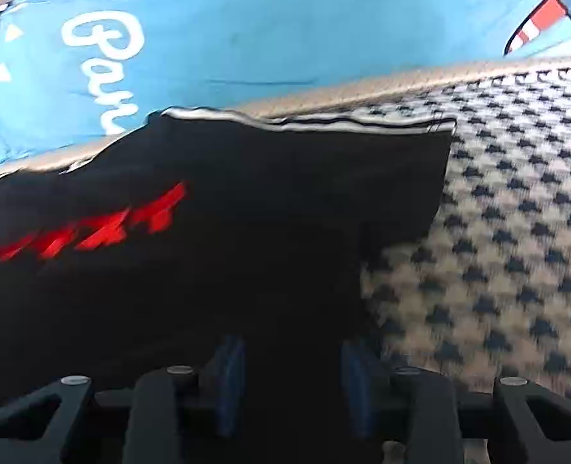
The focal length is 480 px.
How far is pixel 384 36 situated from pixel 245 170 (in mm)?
208

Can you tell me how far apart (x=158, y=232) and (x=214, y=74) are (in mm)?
203

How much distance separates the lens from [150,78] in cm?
44.8

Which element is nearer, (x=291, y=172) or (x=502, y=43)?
(x=291, y=172)

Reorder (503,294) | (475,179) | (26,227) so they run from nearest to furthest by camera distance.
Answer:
(503,294)
(475,179)
(26,227)

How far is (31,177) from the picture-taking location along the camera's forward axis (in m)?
0.40

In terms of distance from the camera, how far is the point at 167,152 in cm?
38.3

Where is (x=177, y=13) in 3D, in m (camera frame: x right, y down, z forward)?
(-0.105, -0.211, 0.426)

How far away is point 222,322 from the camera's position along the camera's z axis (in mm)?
240

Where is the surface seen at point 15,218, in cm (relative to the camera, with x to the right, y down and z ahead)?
(-22.9, -1.2, 36.3)

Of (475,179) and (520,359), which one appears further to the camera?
(475,179)

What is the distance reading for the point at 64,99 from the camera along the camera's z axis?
1.488 ft

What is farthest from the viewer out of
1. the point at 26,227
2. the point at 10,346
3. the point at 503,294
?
the point at 26,227

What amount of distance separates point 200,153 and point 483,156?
0.704 feet

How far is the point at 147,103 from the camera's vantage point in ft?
1.50

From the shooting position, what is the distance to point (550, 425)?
0.237ft

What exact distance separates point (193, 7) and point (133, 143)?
146 mm

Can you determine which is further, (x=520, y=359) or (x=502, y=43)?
(x=502, y=43)

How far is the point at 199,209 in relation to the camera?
319 mm

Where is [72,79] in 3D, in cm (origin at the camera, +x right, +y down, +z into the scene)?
(-22.1, -15.7, 44.7)

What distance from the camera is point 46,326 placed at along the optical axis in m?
0.27

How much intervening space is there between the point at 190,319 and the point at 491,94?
0.32 m

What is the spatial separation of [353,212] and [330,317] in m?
0.08
